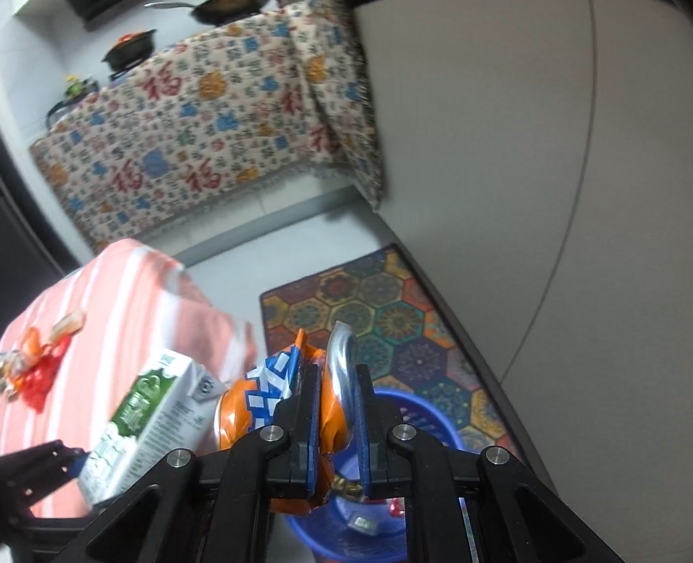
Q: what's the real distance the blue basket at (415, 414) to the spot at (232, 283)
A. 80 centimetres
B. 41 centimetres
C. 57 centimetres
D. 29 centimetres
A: A. 80 centimetres
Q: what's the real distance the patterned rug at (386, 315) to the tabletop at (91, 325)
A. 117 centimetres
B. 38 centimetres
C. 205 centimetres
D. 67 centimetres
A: D. 67 centimetres
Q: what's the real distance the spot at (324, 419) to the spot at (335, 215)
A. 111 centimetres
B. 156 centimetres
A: A. 111 centimetres
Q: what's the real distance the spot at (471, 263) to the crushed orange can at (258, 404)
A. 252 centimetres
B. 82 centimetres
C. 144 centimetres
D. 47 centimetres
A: D. 47 centimetres
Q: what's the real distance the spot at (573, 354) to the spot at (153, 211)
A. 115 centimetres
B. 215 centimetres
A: A. 115 centimetres
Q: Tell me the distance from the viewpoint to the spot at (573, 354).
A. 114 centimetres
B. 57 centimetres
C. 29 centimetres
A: C. 29 centimetres
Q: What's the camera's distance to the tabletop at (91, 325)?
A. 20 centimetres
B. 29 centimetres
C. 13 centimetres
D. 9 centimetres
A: B. 29 centimetres
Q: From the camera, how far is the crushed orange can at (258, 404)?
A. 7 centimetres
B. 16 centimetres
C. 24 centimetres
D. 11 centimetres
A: D. 11 centimetres
